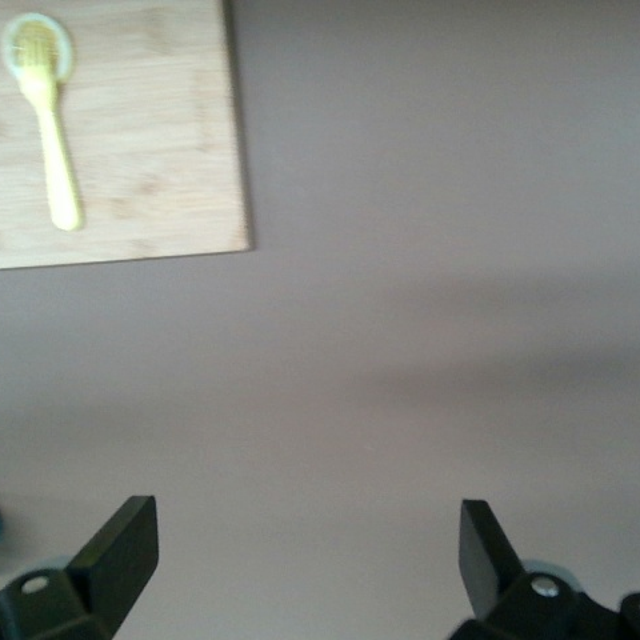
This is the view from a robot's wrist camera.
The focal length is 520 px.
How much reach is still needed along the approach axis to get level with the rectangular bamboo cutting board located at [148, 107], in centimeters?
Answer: 30.4 centimeters.
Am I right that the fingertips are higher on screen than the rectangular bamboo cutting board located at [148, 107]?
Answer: No.
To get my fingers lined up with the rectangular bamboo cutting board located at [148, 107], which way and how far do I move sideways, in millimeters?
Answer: 158 millimeters left.
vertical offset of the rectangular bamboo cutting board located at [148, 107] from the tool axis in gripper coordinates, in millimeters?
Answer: 211 millimeters up.
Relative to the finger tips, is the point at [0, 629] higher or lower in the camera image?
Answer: Lower.
